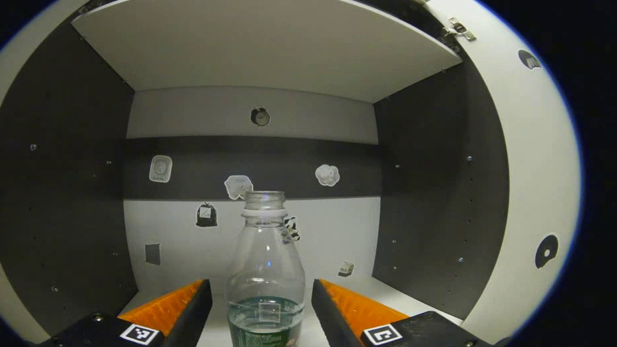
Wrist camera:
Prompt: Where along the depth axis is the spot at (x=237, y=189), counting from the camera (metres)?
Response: The spot at (x=237, y=189) is at a depth of 0.321 m.

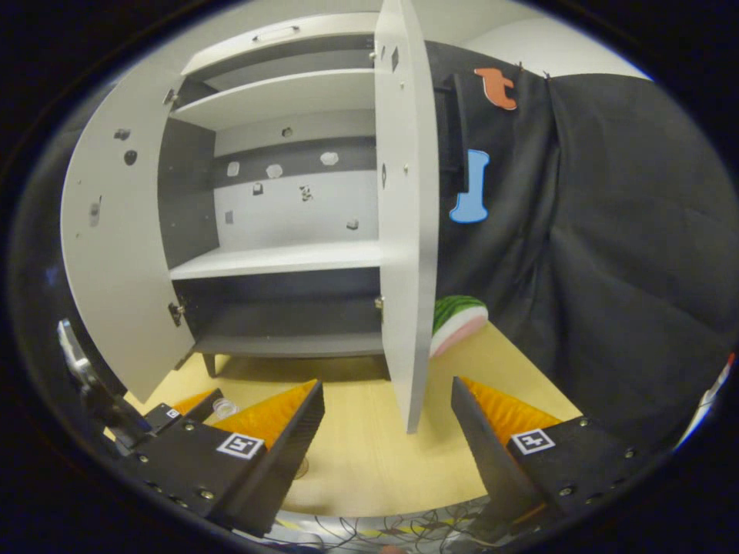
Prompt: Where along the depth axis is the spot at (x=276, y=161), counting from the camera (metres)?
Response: The spot at (x=276, y=161) is at a depth of 0.573 m.

